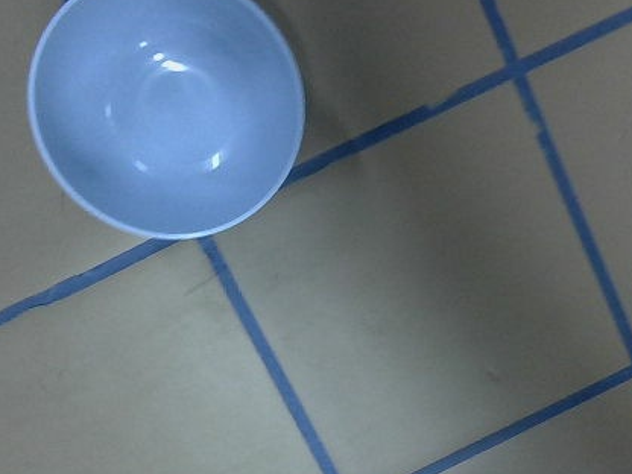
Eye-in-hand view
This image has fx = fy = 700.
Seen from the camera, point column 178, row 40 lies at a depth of 444 mm.
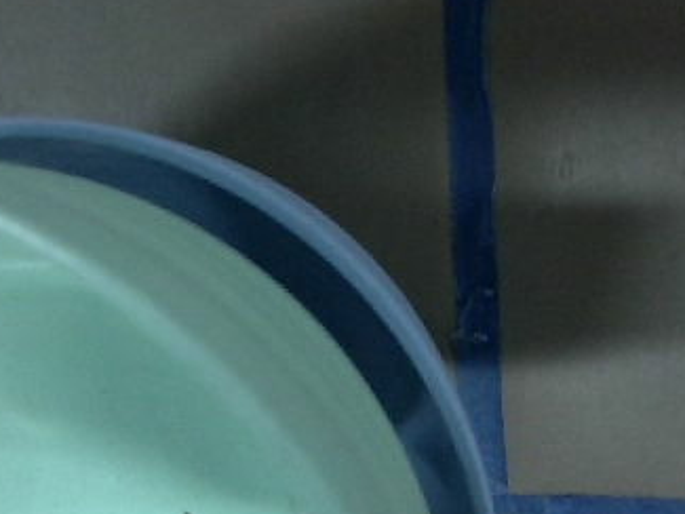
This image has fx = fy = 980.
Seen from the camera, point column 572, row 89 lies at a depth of 206 mm.
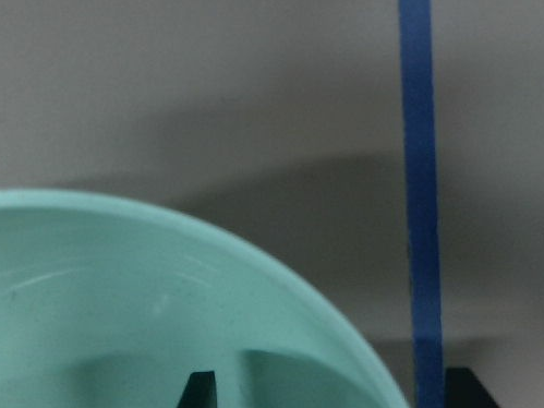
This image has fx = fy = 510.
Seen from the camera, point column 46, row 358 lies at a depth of 159 mm.
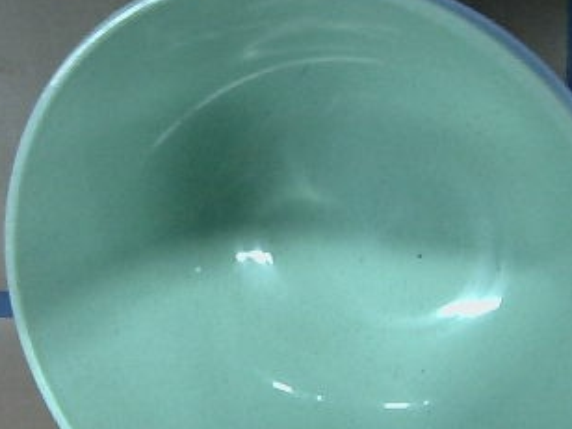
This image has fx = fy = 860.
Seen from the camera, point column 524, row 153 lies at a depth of 217 mm.
